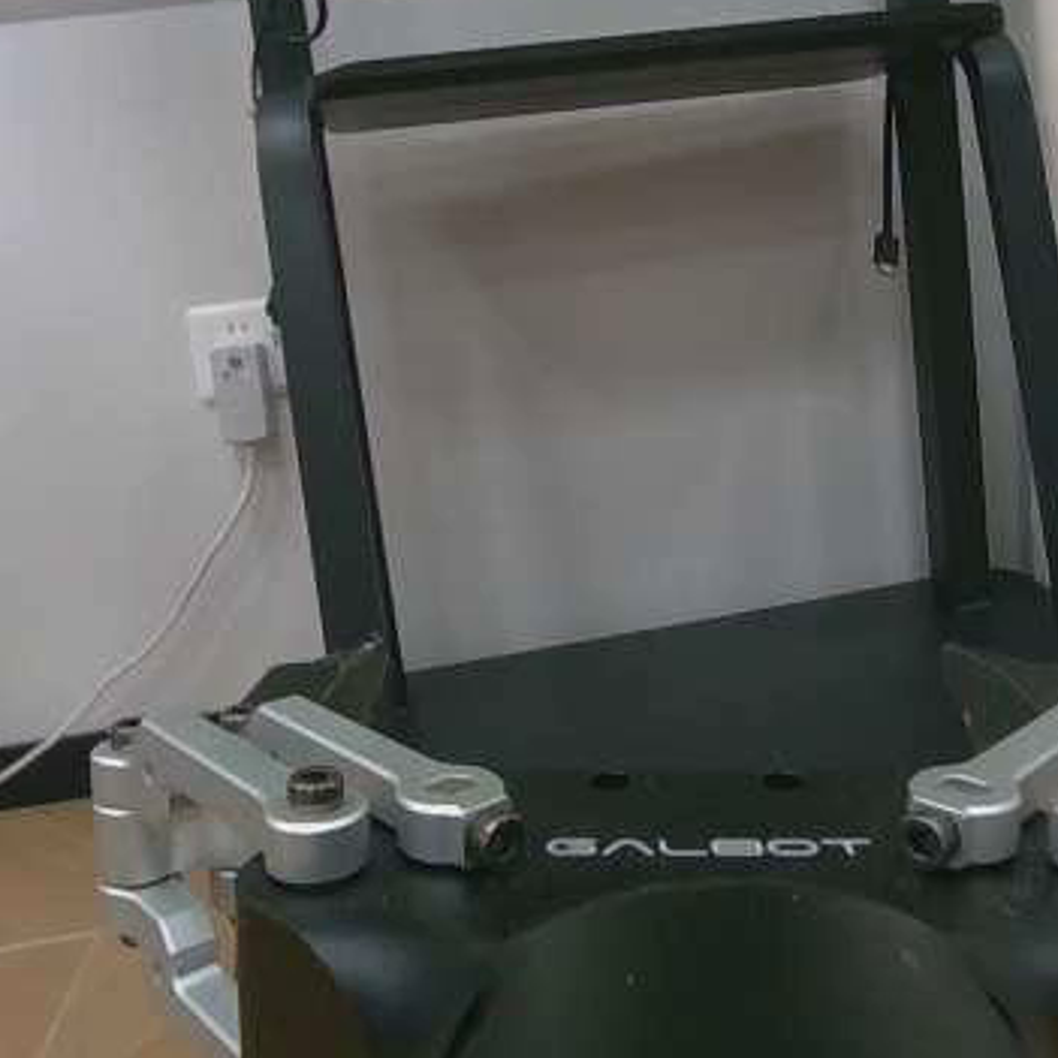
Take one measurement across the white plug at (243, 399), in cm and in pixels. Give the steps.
Physical size ≈ 8.4 cm
Edges: (236, 346), (250, 441)
Size in the image = √((250 - 236)² + (441 - 346)²) = 96 px
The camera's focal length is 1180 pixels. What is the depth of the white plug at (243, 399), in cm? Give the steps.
Depth = focal length × physical size / size in the image = 1180 × 8.4 / 96 = 103.2 cm
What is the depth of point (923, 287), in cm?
102.4
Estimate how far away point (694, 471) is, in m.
1.13
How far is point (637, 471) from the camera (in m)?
1.12
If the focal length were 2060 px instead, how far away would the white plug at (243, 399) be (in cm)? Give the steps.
Depth = focal length × physical size / size in the image = 2060 × 8.4 / 96 = 180.2 cm
